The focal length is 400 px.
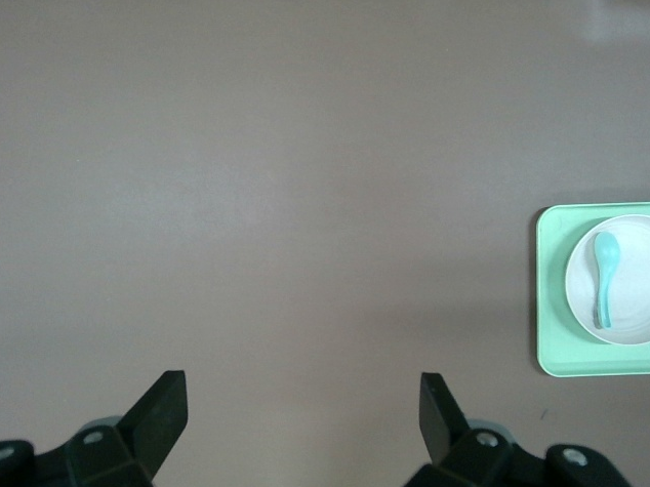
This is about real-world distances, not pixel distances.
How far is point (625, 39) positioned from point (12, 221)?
0.973 meters

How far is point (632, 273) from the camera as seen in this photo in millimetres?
594

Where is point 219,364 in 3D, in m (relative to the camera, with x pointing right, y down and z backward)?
(-0.163, 0.188, -0.614)

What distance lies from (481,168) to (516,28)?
0.217m

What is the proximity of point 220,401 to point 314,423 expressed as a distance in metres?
0.150

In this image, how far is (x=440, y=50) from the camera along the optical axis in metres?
0.598

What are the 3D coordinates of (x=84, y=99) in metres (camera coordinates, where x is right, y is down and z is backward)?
(-0.364, -0.217, -0.602)

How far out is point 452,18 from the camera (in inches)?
23.48

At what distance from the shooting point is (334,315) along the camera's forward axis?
0.611 meters

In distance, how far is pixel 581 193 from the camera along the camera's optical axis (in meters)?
0.605

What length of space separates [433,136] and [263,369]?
1.449 ft

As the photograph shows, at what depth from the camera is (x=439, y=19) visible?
1.957ft

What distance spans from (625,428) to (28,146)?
102.7 centimetres

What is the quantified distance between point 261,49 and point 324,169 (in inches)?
7.98

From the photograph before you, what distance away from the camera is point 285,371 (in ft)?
2.016

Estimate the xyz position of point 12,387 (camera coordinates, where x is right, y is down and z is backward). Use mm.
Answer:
(-487, 224, -617)

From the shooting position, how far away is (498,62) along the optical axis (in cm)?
59.9

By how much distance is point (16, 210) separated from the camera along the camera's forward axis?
608 millimetres
